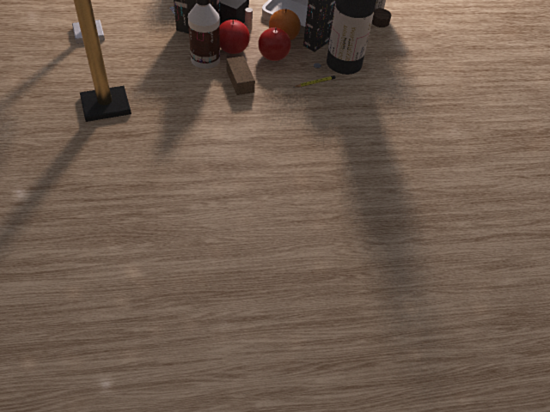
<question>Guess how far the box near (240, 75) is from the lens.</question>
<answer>The box near (240, 75) sits about 4.3 feet away.</answer>
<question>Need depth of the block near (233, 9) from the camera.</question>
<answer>That's 4.7 feet.</answer>
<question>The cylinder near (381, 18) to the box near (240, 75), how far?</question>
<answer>My estimate is 1.5 feet.</answer>
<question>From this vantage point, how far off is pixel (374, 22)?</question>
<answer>That's 4.9 feet.</answer>
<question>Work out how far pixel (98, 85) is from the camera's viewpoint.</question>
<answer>Roughly 3.9 feet from the viewpoint.</answer>
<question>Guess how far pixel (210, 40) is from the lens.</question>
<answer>It's roughly 4.3 feet from the lens.</answer>
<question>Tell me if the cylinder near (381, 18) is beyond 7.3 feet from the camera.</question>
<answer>No.</answer>
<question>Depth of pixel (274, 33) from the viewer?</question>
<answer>Close to 4.4 feet.</answer>
